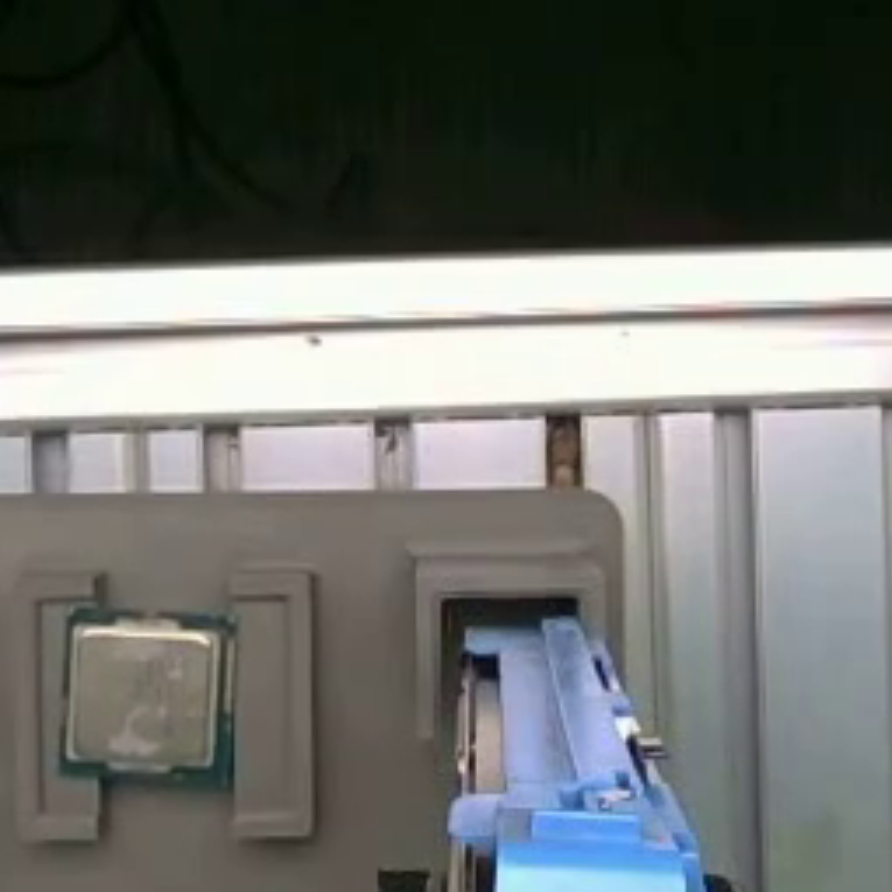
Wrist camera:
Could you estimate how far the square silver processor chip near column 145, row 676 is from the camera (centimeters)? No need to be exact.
Roughly 30 centimeters from the viewpoint.
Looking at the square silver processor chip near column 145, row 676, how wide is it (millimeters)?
That'd be about 34 millimeters.
